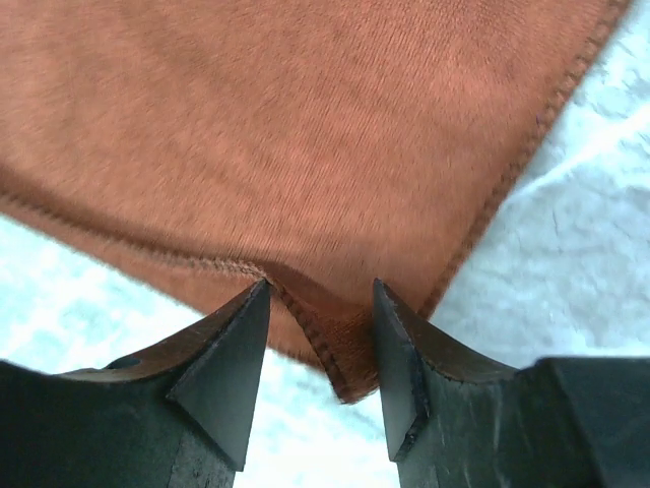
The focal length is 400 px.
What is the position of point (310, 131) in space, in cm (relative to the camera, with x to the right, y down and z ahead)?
(-0.8, -3.7, 13.6)

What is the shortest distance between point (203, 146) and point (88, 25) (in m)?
0.057

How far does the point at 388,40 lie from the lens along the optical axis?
123 mm

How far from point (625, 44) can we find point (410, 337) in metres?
0.107

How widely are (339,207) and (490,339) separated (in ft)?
0.261

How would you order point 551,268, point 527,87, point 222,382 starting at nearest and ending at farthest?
point 222,382 < point 527,87 < point 551,268

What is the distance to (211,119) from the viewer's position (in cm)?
14.2

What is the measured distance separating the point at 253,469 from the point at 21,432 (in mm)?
202

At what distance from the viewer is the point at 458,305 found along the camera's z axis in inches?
6.09

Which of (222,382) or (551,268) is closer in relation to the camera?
(222,382)

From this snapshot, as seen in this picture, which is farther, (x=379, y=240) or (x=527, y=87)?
(x=379, y=240)

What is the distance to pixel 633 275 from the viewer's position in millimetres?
138

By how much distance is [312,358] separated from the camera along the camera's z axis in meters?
0.174

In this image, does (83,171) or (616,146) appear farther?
(83,171)

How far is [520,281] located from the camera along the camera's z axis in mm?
146

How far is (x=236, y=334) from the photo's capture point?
101mm

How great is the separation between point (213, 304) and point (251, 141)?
7.3 centimetres

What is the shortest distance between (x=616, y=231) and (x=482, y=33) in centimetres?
8.0

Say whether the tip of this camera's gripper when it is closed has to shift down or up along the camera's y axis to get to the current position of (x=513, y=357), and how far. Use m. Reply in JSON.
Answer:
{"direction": "down", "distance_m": 0.027}

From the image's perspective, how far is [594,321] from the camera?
0.146 m

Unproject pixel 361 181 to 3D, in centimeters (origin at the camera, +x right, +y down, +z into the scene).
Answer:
(1.0, -2.1, 13.8)

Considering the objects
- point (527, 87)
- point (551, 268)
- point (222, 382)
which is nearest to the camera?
point (222, 382)

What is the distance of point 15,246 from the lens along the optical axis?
191mm

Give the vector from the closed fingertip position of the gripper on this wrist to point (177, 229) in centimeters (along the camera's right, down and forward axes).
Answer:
(-5.7, -2.4, 1.1)

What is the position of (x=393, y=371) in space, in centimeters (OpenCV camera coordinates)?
(1.4, 3.1, 9.5)

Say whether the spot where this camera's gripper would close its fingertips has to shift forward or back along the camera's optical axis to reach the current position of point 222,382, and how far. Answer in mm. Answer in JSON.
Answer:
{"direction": "back", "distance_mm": 59}

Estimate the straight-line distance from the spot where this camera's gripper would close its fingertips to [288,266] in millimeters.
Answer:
16
